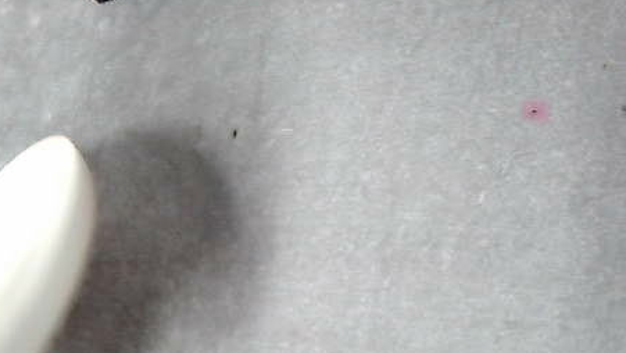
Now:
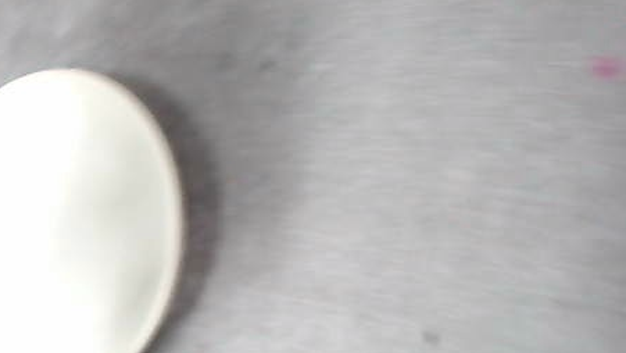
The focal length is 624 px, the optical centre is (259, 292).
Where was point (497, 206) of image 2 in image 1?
[449, 242]
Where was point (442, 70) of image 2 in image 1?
[388, 125]
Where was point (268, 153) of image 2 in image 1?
[239, 212]
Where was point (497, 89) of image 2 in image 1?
[438, 138]
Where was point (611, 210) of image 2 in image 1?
[550, 236]
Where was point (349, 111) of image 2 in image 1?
[309, 168]
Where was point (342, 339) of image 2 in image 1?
out of view
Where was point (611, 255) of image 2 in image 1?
[555, 277]
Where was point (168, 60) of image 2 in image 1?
[144, 136]
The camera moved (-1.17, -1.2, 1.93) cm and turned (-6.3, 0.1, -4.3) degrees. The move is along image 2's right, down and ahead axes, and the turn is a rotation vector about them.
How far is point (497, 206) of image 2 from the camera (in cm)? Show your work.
Same point in image 1: (449, 242)
Lens distortion: small
With the camera's turn undone = (449, 242) rotated by (6.3, -0.1, 4.3) degrees = (456, 187)
Shift in x = 456 - 497 = -41 px
Pixels from centre = 456 - 259 = 197 px
Depth = (focal length × move right - pixels from centre × move ahead) / shift = (624 × (-1.17) - 197 × 1.93) / (-41) = (-730.08 - 380.21) / (-41) = -1110.29 / (-41) = 27.1 cm
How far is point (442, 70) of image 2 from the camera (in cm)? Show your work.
Same point in image 1: (388, 125)
Lens distortion: small
With the camera's turn undone = (388, 125) rotated by (6.3, -0.1, 4.3) degrees = (407, 60)
Shift in x = 407 - 442 = -35 px
Pixels from centre = 407 - 259 = 148 px
Depth = (focal length × move right - pixels from centre × move ahead) / shift = (624 × (-1.17) - 148 × 1.93) / (-35) = (-730.08 - 285.64) / (-35) = -1015.72 / (-35) = 29.0 cm
